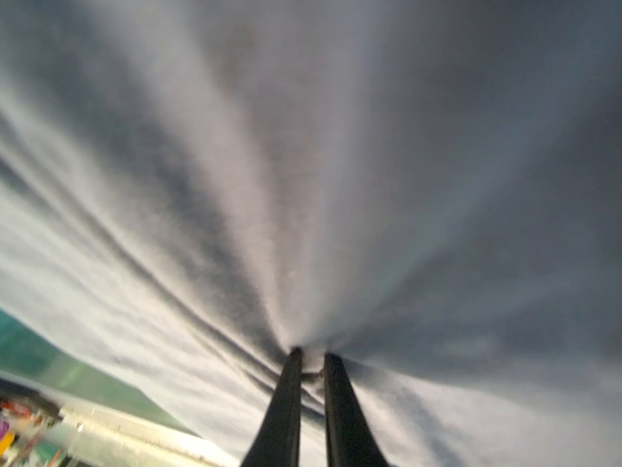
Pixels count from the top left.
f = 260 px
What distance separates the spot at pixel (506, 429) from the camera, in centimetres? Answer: Around 9.4 centimetres
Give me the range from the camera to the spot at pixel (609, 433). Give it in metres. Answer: Around 0.082 metres
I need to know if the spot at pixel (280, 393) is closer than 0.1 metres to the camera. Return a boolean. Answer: True
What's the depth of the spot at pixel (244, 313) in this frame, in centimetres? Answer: Around 9.3 centimetres
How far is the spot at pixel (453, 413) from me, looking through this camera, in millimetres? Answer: Around 96 millimetres
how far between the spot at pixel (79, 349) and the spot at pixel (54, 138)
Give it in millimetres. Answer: Around 145 millimetres
